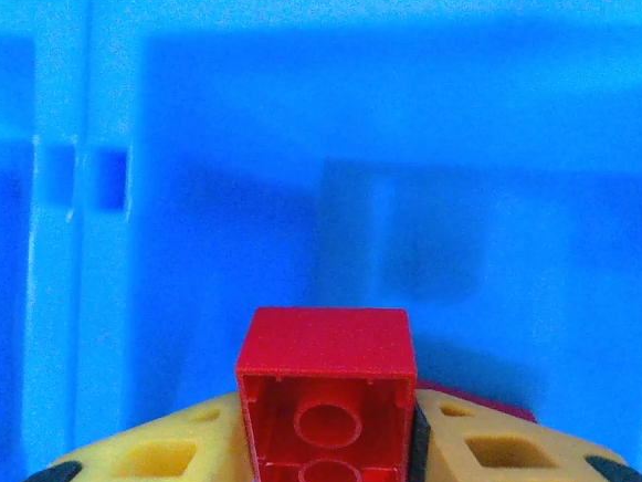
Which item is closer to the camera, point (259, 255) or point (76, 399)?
point (259, 255)

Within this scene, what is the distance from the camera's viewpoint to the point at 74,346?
0.687 ft

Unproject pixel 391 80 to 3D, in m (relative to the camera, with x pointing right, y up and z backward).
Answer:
(0.027, 0.062, -0.168)

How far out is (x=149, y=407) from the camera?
7.86 inches

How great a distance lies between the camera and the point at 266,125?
0.180 m

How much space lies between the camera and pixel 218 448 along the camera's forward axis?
0.066m

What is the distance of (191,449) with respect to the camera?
6.9 centimetres

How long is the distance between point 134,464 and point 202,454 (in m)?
0.012

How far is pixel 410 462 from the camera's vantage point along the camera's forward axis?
8.4cm

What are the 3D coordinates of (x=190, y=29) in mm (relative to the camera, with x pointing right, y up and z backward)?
(-55, 90, -186)

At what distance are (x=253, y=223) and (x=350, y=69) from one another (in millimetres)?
73

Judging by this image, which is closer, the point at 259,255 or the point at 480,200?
the point at 480,200

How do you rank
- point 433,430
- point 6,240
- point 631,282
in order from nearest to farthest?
1. point 433,430
2. point 631,282
3. point 6,240

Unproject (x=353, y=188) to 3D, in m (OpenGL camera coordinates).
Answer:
(0.013, 0.021, -0.173)

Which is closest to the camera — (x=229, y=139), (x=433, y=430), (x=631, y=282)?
(x=433, y=430)

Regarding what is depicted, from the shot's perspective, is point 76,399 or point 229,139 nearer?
point 229,139

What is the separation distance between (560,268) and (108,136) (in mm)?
197

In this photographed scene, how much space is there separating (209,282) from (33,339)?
0.103 m

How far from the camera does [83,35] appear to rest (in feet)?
0.650

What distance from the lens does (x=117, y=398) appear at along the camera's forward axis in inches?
8.03

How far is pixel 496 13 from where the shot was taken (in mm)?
158

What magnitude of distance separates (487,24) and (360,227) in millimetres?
87

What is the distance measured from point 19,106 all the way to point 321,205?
15.1cm
